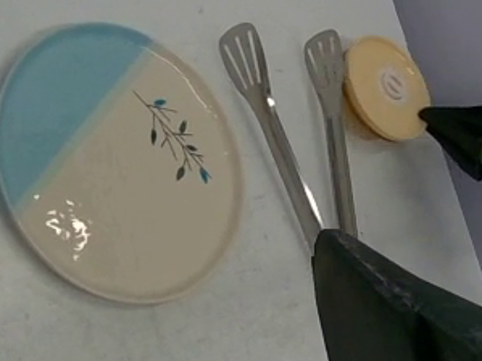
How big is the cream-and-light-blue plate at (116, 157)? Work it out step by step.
Physical span ≈ 20.4 cm
Edge pixels: (26, 52), (206, 272)
Apparent span = sqrt((206 - 26)^2 + (272 - 52)^2) = 284 px
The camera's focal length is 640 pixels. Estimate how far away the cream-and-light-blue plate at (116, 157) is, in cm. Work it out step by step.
Depth = focal length * physical span / apparent span = 640 * 20.4 / 284 = 46.0 cm
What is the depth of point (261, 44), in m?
0.596
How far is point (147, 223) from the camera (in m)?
0.452
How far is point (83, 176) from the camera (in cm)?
43.2
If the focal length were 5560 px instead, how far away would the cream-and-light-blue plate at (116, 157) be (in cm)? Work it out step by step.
Depth = focal length * physical span / apparent span = 5560 * 20.4 / 284 = 399.4 cm
